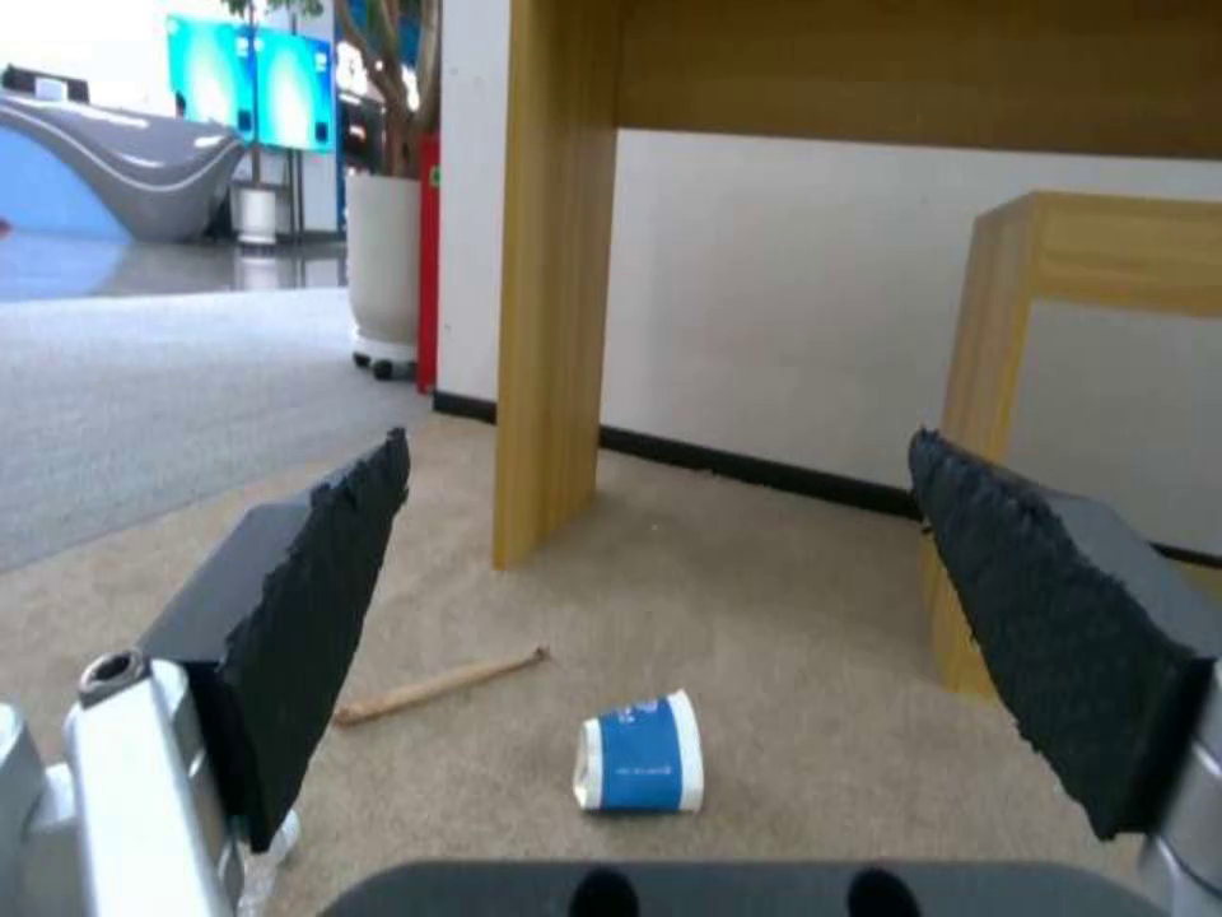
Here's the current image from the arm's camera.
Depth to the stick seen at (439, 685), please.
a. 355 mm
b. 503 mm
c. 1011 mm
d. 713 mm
d
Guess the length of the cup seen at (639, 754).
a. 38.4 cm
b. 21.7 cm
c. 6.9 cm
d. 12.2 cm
d
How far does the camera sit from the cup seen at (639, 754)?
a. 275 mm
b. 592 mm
b
